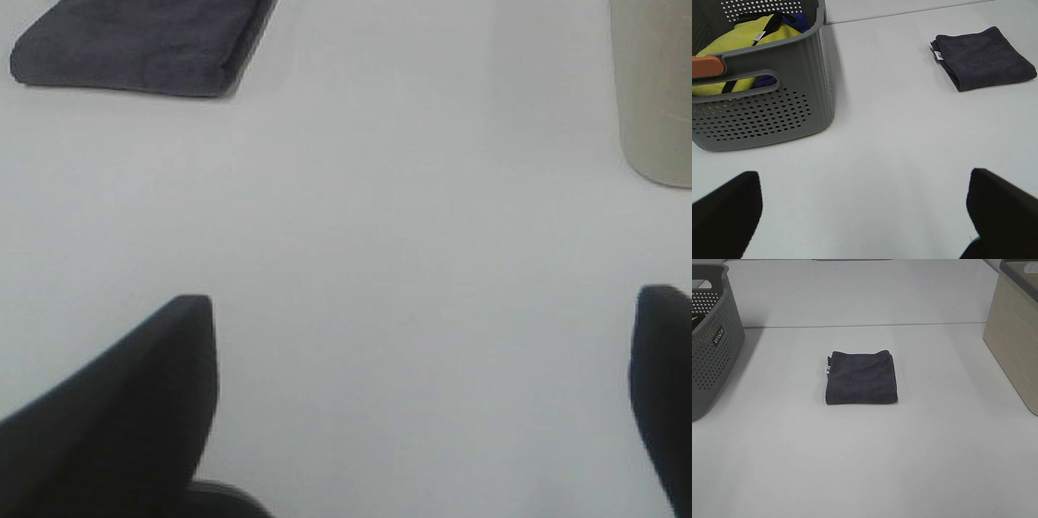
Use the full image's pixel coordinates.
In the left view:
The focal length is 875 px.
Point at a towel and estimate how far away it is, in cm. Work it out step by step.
Location: (149, 13)
Opposite edges: (45, 12), (268, 18)
Apparent span = sqrt((268 - 45)^2 + (18 - 12)^2) = 223 px
True span ≈ 14.6 cm
Distance from the camera = focal length * true span / apparent span = 875 * 14.6 / 223 = 57.3 cm
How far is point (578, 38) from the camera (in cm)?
57.7
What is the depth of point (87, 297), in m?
0.444
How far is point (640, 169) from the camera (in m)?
0.485
